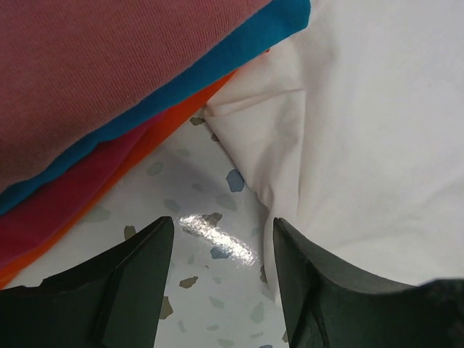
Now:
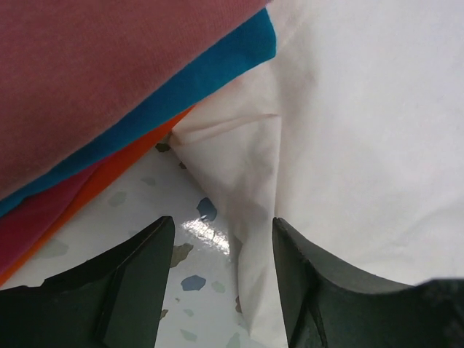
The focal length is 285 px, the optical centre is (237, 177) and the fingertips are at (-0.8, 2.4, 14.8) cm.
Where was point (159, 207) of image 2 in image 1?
[192, 177]
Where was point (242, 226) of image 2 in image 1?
[269, 194]
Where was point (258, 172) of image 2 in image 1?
[284, 141]
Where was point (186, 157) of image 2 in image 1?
[218, 129]
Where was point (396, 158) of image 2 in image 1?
[409, 134]
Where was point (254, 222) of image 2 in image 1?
[280, 190]
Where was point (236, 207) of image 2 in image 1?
[263, 177]
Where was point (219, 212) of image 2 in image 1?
[247, 182]
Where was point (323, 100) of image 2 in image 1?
[343, 77]
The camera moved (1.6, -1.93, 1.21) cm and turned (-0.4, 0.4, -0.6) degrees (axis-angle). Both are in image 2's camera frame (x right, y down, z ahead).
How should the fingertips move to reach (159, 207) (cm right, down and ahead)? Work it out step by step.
Same point in image 1: (192, 177)
Lens distortion: small
Without the rotation = (192, 177) rotated by (0.4, -0.4, 0.6) degrees = (190, 175)
Shift in y = 175 - 207 = -32 px
Pixels from centre = 175 - 177 = -2 px
Depth = (focal length × move down - pixels from centre × move ahead) / shift = (285 × (-1.93) - (-2) × 1.21) / (-32) = (-550.05 - (-2.42)) / (-32) = -547.63 / (-32) = 17.1 cm
Right of the camera = (x - centre x) × depth / focal length = (159 - 237) × 17.1 / 285 = -4.7 cm
Down from the camera = (y - centre y) × depth / focal length = (207 - 177) × 17.1 / 285 = 1.8 cm
From the fingertips = (right, down, depth) - fingertips = (-4.7, 1.8, 17.1) - (-0.8, 2.4, 14.8) = (-3.9, -0.6, 2.3) cm
Would closing now pinch that exact spot? no
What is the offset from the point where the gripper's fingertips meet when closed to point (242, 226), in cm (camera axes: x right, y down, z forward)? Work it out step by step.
Same point in image 1: (269, 194)
Lens distortion: small
Without the rotation = (269, 194) rotated by (0.4, -0.4, 0.6) degrees = (267, 192)
Shift in y = 192 - 226 = -34 px
Pixels from centre = 192 - 177 = 15 px
Depth = (focal length × move down - pixels from centre × move ahead) / shift = (285 × (-1.93) - 15 × 1.21) / (-34) = (-550.05 - 18.15) / (-34) = -568.2 / (-34) = 16.7 cm
Right of the camera = (x - centre x) × depth / focal length = (242 - 237) × 16.7 / 285 = 0.3 cm
Down from the camera = (y - centre y) × depth / focal length = (226 - 177) × 16.7 / 285 = 2.9 cm
From the fingertips = (right, down, depth) - fingertips = (0.3, 2.9, 16.7) - (-0.8, 2.4, 14.8) = (1.1, 0.5, 1.9) cm
Would closing now pinch that exact spot? maybe
